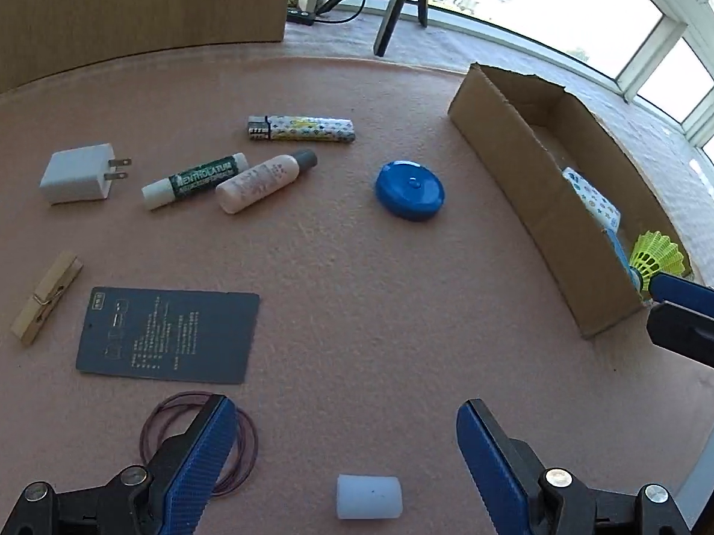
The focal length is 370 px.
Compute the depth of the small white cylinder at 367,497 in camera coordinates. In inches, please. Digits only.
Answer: 6.0
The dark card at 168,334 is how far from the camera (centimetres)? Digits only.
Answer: 17.5
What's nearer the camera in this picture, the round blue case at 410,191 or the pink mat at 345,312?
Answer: pink mat
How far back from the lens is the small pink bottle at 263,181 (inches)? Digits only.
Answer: 8.4
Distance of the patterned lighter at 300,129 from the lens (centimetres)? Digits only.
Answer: 25.3
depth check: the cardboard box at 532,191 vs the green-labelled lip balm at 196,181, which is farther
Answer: cardboard box
